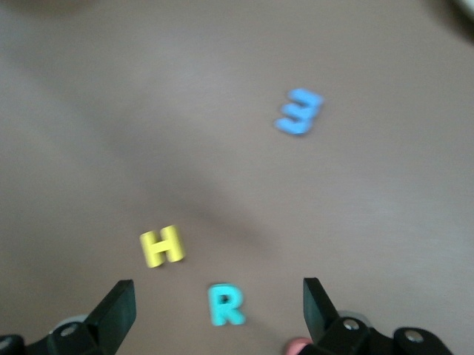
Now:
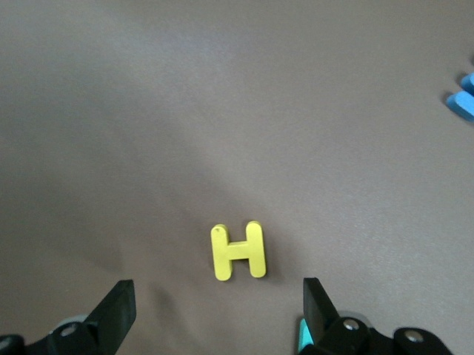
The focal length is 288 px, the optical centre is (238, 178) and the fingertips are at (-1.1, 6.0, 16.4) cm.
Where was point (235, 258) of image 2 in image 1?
[159, 251]
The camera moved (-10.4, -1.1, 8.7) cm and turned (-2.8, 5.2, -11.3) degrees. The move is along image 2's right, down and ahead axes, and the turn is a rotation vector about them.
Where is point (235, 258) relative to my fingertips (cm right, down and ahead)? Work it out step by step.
Same point in image 1: (159, 251)
Lens distortion: small
Without the rotation = (159, 251) rotated by (2.8, -5.2, 11.3) degrees = (119, 219)
Disparity in x = 119 − 235 = -116 px
Pixels from centre = 119 − 238 = -119 px
Depth = (focal length × move right − pixels from centre × move ahead) / disparity = (288 × (-10.4) − (-119) × 8.7) / (-116) = (-2995.2 − (-1035.3)) / (-116) = -1959.9 / (-116) = 16.9 cm
Right of the camera = (x − centre x) × depth / focal length = (235 − 238) × 16.9 / 288 = -0.2 cm
Down from the camera = (y − centre y) × depth / focal length = (258 − 178) × 16.9 / 288 = 4.7 cm
From the fingertips = (right, down, depth) − fingertips = (-0.2, 4.7, 16.9) − (-1.1, 6.0, 16.4) = (0.9, -1.3, 0.5) cm
If I closed now, would that point be between the fingertips? maybe
